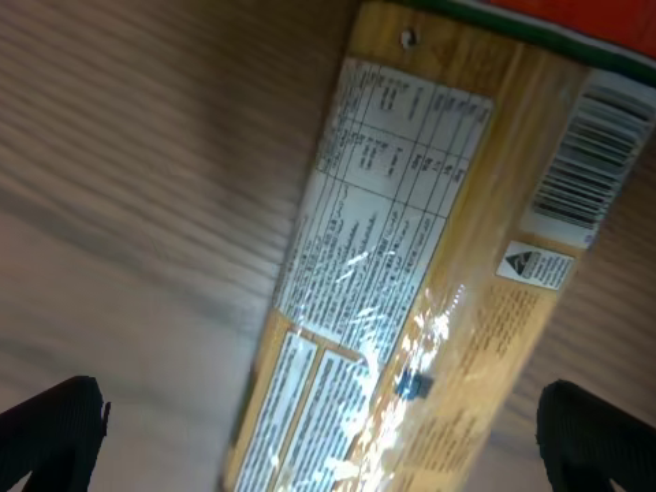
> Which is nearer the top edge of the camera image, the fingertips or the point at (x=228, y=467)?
The fingertips.
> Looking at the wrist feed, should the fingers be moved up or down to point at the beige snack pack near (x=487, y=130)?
Up.
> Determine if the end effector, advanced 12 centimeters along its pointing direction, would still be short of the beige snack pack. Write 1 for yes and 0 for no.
0
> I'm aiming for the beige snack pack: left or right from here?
Right.
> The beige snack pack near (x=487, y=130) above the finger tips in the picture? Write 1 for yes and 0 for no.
1.
